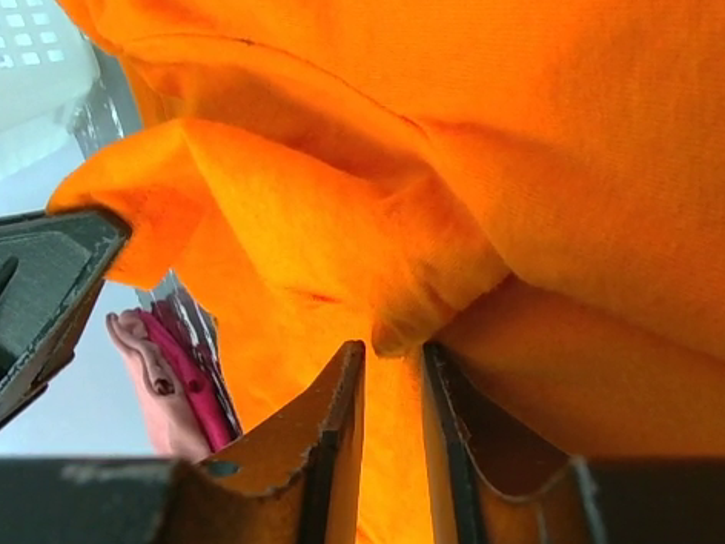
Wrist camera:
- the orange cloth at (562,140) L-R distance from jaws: 2.5 centimeters to the right
